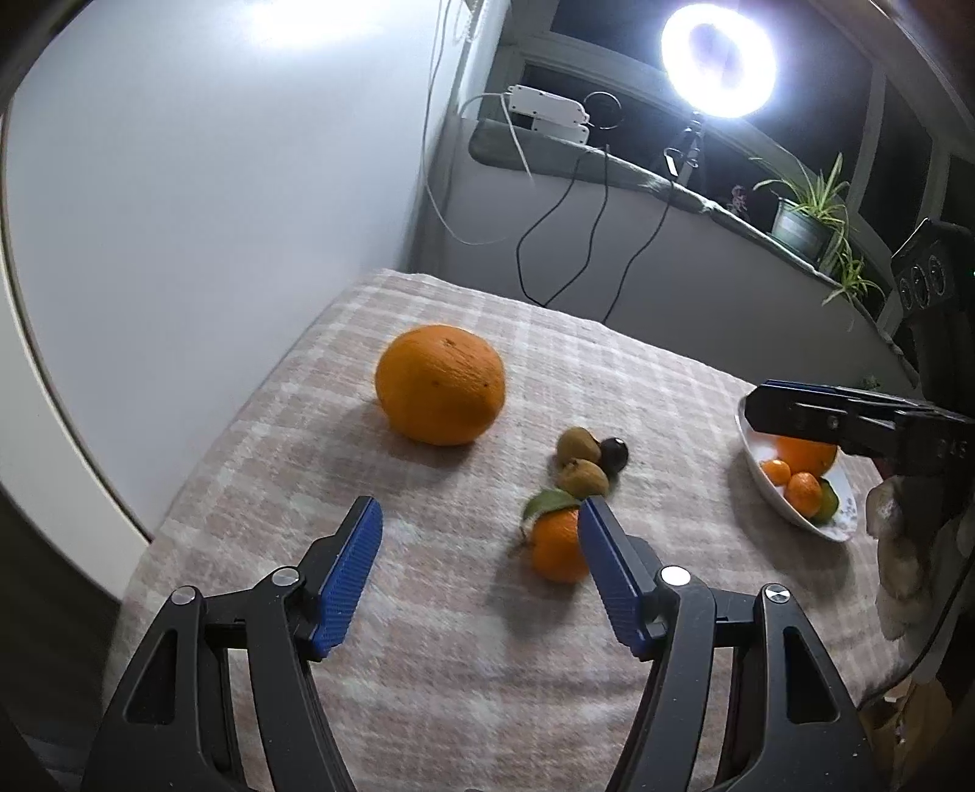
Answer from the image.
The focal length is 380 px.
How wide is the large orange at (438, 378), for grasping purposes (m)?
About 0.070 meters.
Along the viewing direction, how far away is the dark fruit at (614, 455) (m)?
About 0.222 meters.
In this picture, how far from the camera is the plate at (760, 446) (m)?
About 0.281 meters.
